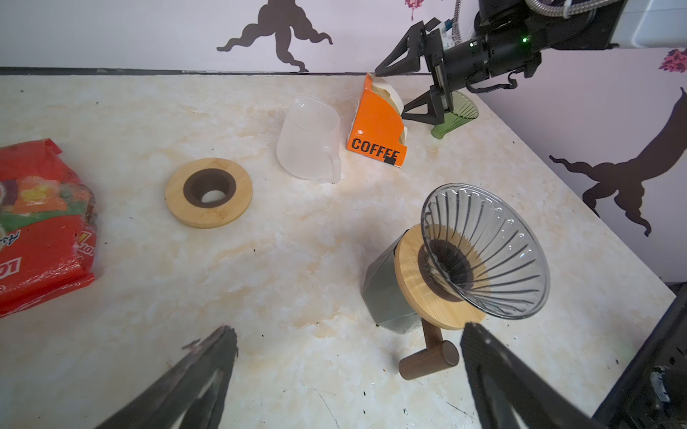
> To approach the round wooden collar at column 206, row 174 from its side facing away from the gripper, should you come in from the right or left, in the camera's view?
left
> Which way should the round wooden collar slide to get closer to the centre of the photo, right or left?
right
